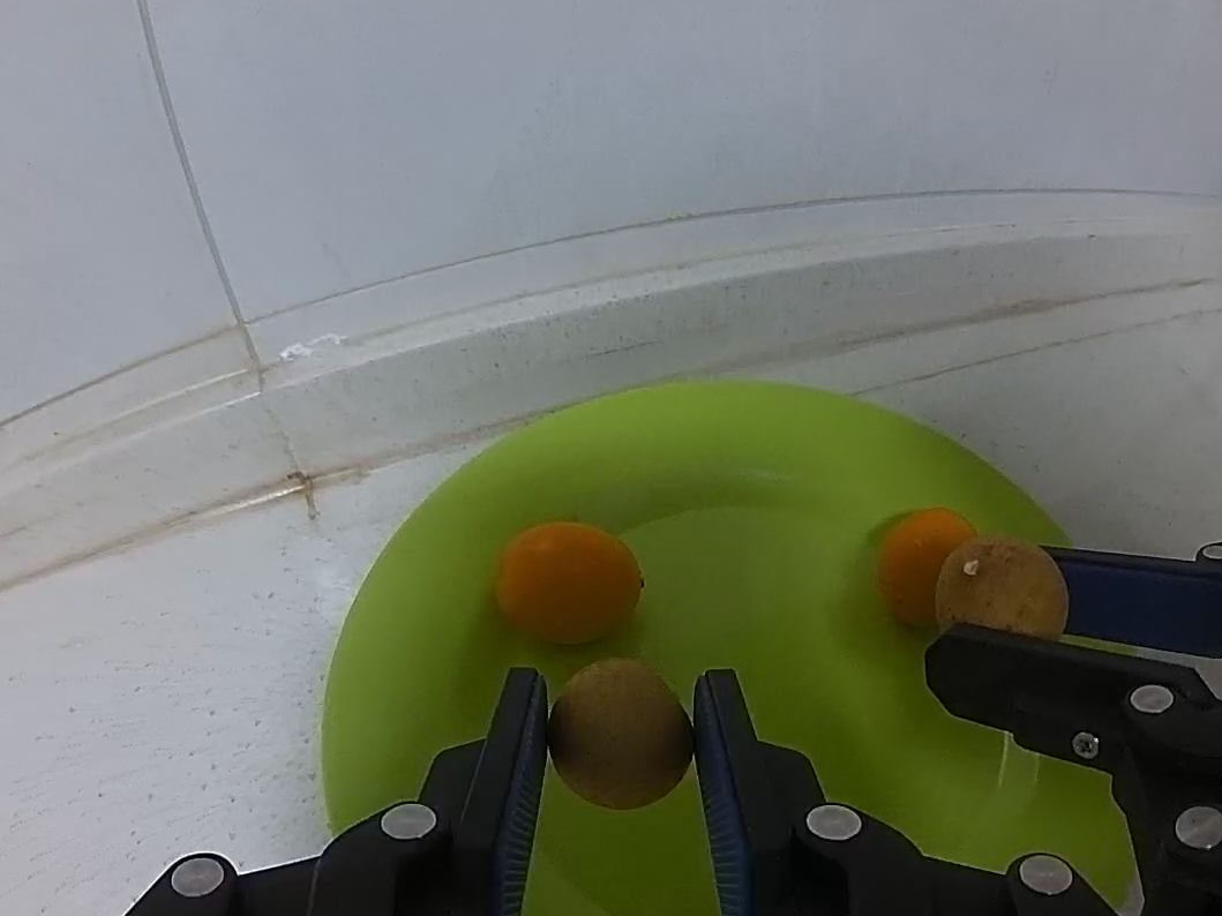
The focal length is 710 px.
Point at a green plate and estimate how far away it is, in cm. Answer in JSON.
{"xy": [752, 500], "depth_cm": 21.9}
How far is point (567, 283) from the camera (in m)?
0.235
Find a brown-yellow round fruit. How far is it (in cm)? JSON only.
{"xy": [617, 723], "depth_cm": 11.1}
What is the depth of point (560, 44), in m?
0.175
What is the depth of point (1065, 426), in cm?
25.1
